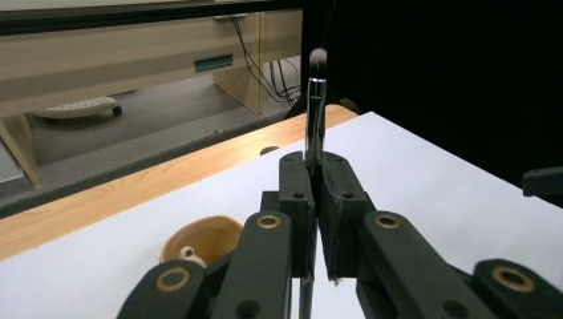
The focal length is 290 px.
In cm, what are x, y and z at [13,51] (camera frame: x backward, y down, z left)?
(-100.4, -37.9, 93.9)

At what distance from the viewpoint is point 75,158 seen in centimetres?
140.8

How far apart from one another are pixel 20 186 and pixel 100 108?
1.898 feet

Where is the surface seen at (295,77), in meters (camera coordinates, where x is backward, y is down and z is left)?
(-2.007, -0.568, -0.093)

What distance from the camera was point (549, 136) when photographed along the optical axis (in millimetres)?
868

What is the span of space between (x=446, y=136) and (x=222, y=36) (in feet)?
3.710

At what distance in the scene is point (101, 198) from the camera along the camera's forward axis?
413 mm

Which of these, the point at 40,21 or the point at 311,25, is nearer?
the point at 40,21

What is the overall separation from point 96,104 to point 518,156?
1.966m

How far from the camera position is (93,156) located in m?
1.433

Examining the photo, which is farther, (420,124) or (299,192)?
(420,124)

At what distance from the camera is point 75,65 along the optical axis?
1.133 meters

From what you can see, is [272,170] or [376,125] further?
[376,125]

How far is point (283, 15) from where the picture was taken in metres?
1.575

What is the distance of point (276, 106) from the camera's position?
6.323ft

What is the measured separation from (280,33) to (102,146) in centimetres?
113.9

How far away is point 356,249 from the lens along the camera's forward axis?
0.080 metres

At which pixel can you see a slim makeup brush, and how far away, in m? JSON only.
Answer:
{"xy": [315, 105], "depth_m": 0.093}
